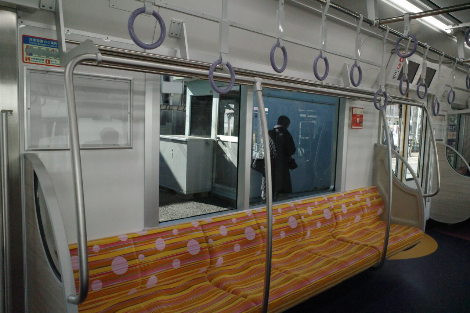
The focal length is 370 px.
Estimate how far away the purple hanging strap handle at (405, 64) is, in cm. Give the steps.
Endpoints: (407, 40), (406, 95)
Physical size ≈ 35.0 cm
Apparent size = √((407 - 406)² + (95 - 40)²) = 55 px
Distance from the camera = focal length · physical size / apparent size = 370 · 35.0 / 55 = 235.5 cm
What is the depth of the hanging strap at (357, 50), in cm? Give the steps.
Endpoints: (359, 15), (358, 85)
Physical size ≈ 38.1 cm
Apparent size = √((359 - 358)² + (85 - 15)²) = 70 px
Distance from the camera = focal length · physical size / apparent size = 370 · 38.1 / 70 = 201.4 cm
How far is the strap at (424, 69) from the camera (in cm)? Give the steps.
Endpoints: (426, 45), (425, 98)
Physical size ≈ 37.6 cm
Apparent size = √((426 - 425)² + (98 - 45)²) = 53 px
Distance from the camera = focal length · physical size / apparent size = 370 · 37.6 / 53 = 262.5 cm
